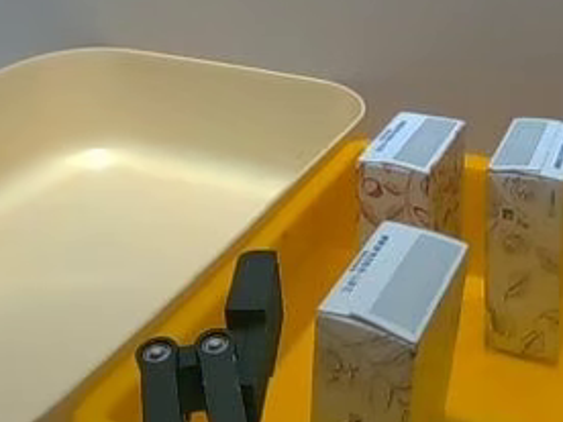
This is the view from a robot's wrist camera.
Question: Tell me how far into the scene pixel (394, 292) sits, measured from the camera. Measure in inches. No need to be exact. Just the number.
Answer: 10

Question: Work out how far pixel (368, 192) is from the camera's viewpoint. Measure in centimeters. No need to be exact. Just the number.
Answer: 36

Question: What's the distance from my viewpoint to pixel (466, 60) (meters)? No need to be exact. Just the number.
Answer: 0.46

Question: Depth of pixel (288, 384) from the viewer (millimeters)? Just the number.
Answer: 382

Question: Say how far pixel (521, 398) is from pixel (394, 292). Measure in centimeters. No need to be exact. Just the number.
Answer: 13

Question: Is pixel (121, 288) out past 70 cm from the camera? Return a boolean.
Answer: false

